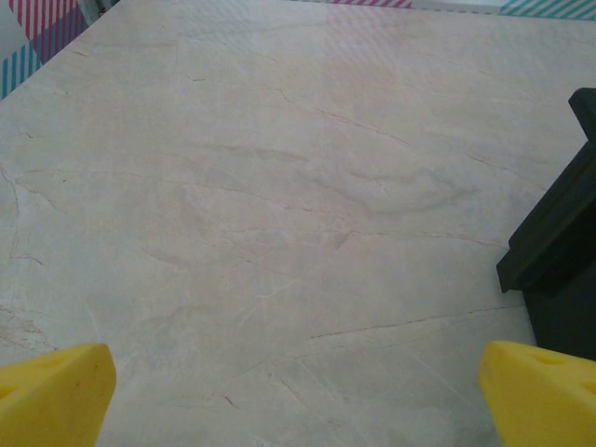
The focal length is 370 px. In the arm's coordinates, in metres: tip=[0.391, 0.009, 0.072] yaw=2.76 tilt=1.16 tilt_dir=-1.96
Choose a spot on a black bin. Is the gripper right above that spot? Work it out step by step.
Black bin: at (560, 241)
Going straight down, the gripper lands at: (293, 416)
Gap right in the image ≈ 0.090 m
Gap up in the image ≈ 0.042 m
Image right, in the arm's axes = (cos(yaw), sin(yaw)) = (cos(2.76), sin(2.76)) = (-0.928, 0.372)
Image up, in the arm's axes = (-sin(yaw), cos(yaw)) = (-0.372, -0.928)
Move = gap right × image right + gap up × image up = 0.090 × (-0.928, 0.372) + 0.042 × (-0.372, -0.928) = (-0.099, -0.005) m
Target = tip + move = (0.391, 0.009) + (-0.099, -0.005) = (0.292, 0.004) m
Distance to move = √((-0.099)² + (-0.005)²) = 0.099 m
Lined up (within 0.02 m)? 0.099 ≥ 0.02, so no
